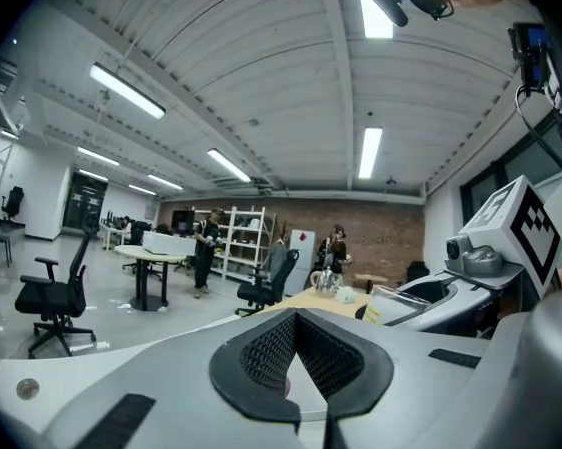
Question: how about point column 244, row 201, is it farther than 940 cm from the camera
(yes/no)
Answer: no

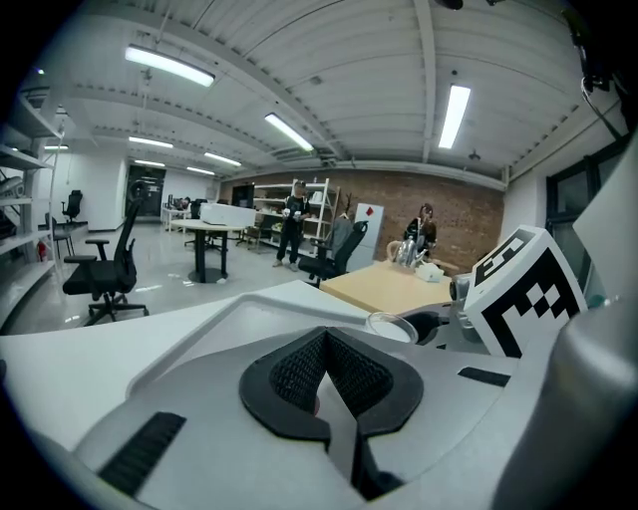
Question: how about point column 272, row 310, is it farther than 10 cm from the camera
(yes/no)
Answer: yes

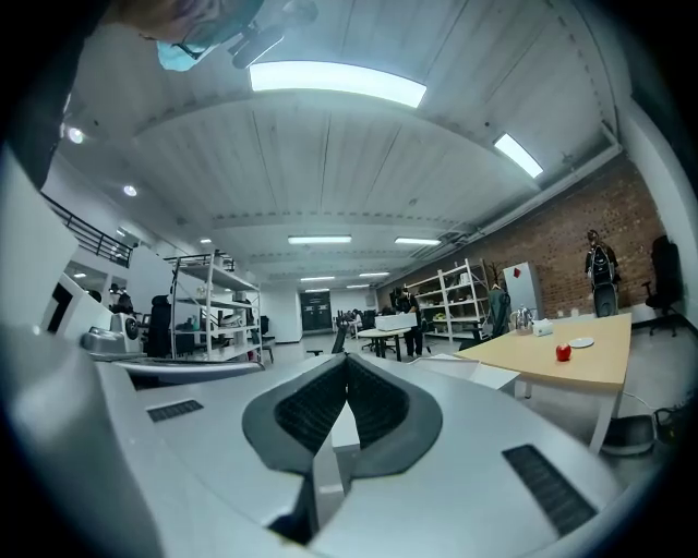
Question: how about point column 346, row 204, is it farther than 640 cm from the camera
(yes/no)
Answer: no

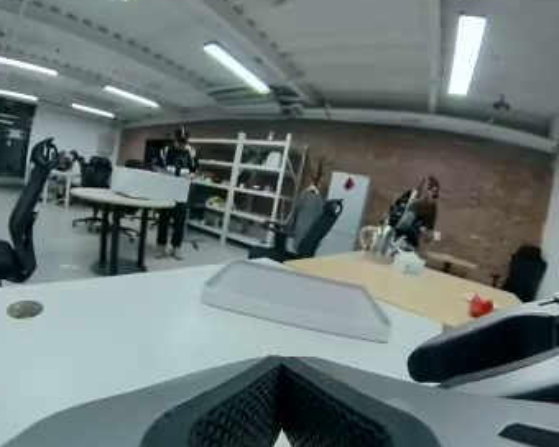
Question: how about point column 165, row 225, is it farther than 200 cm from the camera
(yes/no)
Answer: yes

